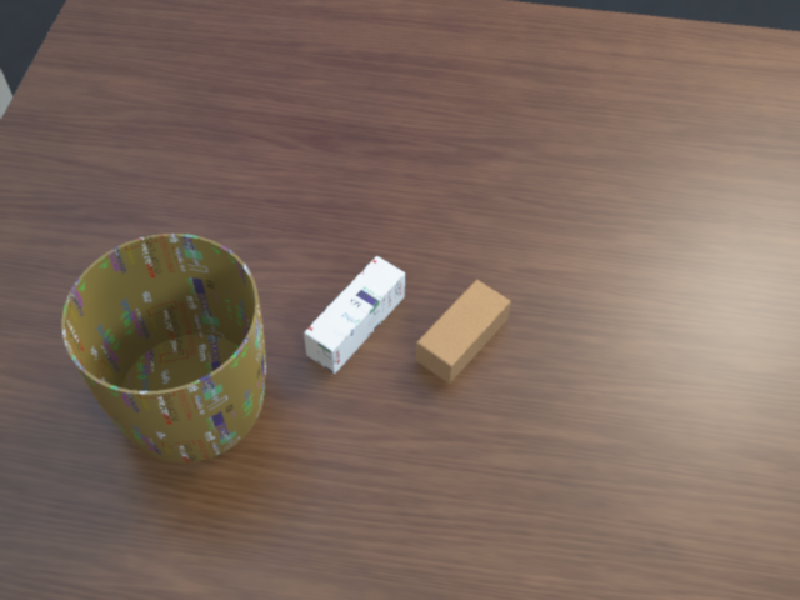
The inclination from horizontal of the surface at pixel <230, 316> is 84°.
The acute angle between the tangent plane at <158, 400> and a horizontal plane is 90°.
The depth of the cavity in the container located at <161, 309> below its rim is 11.6 cm.
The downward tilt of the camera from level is 55°.
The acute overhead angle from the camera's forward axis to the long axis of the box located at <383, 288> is 36°.
